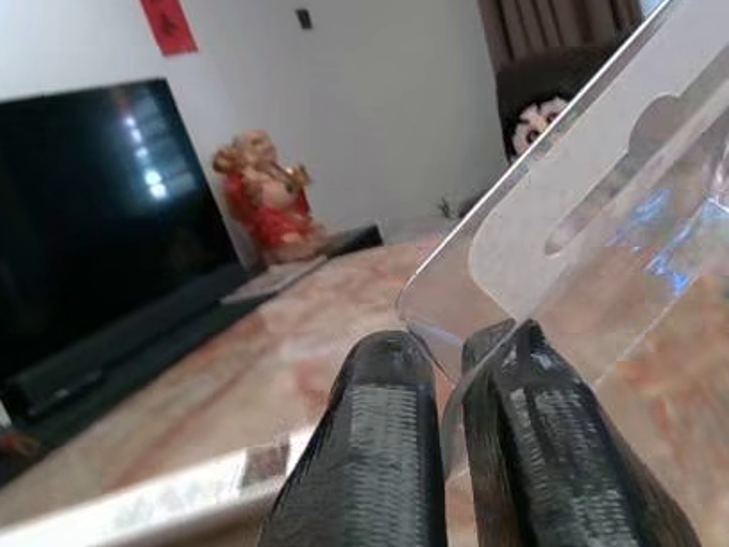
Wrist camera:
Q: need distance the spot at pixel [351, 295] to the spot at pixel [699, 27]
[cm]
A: Just about 78 centimetres.
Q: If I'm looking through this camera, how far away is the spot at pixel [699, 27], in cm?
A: The camera is 10 centimetres from the spot at pixel [699, 27].
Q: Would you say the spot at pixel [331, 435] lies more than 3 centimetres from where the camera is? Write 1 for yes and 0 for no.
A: 1
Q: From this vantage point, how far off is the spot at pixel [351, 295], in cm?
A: It's 88 centimetres away.
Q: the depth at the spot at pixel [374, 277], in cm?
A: Maybe 93 centimetres.
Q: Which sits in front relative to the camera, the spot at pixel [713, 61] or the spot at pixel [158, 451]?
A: The spot at pixel [713, 61], it seems.
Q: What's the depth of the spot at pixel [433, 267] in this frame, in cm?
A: That's 11 centimetres.
